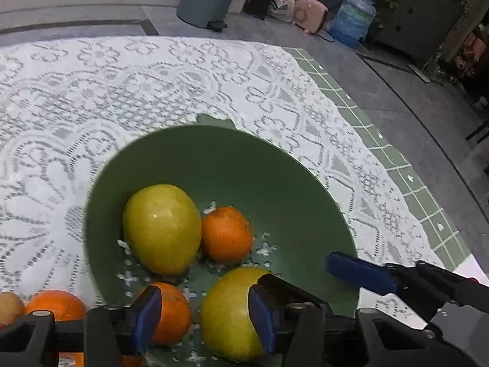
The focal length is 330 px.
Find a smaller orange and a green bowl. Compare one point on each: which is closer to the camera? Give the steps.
Smaller orange: pixel (175, 315), depth ≈ 20.8 cm
Green bowl: pixel (221, 164), depth ≈ 27.5 cm
Depths: 20.8 < 27.5
Closer: smaller orange
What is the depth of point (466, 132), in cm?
219.6
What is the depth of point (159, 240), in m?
0.220
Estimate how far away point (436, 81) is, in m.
2.773
